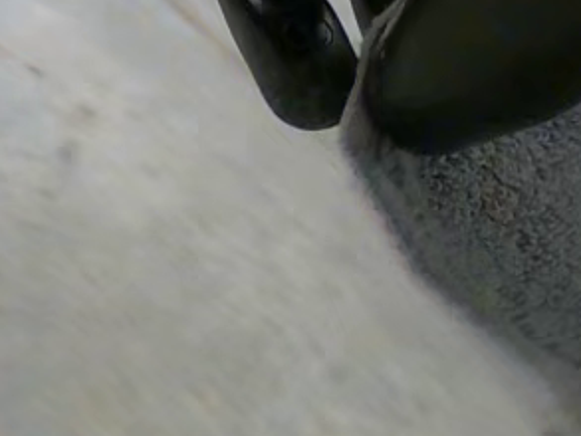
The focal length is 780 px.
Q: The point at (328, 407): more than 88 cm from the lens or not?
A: Nope
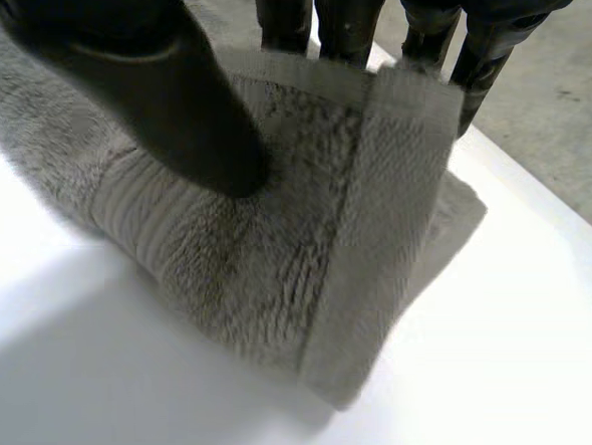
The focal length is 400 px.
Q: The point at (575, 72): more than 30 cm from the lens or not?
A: Yep
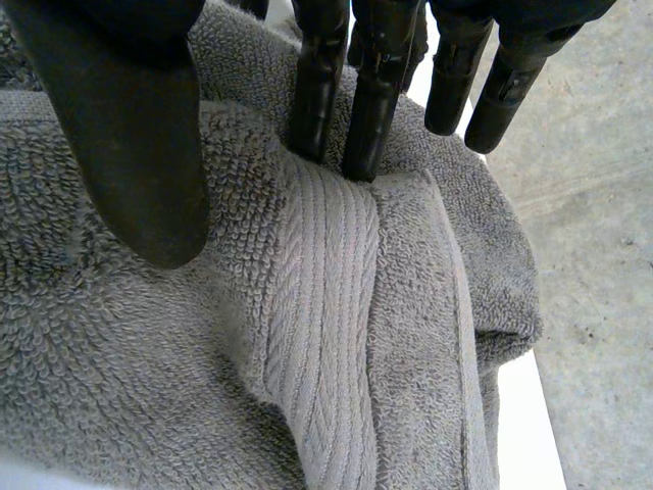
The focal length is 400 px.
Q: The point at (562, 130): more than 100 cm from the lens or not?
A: Nope
